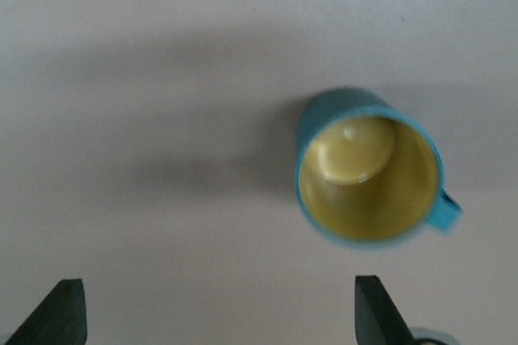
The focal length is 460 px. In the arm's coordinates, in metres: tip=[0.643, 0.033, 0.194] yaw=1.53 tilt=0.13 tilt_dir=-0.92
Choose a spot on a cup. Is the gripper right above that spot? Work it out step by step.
Cup: pixel (370, 178)
Spot straight below the gripper: (259, 146)
Error right in the picture ≈ 0.084 m
Error up in the picture ≈ -0.024 m
Picture right, in the arm's axes = (cos(yaw), sin(yaw)) = (cos(1.53), sin(1.53)) = (0.041, 0.999)
Picture up, in the arm's axes = (-sin(yaw), cos(yaw)) = (-0.999, 0.041)
Move = error right * picture right + error up * picture up = 0.084 * (0.041, 0.999) + (-0.024) * (-0.999, 0.041) = (0.027, 0.083) m
Target = tip + move = (0.643, 0.033) + (0.027, 0.083) = (0.670, 0.116) m
Distance to move = sqrt(0.027^2 + 0.083^2) = 0.087 m
Lined up (within 0.02 m)? 0.087 >= 0.02, so no
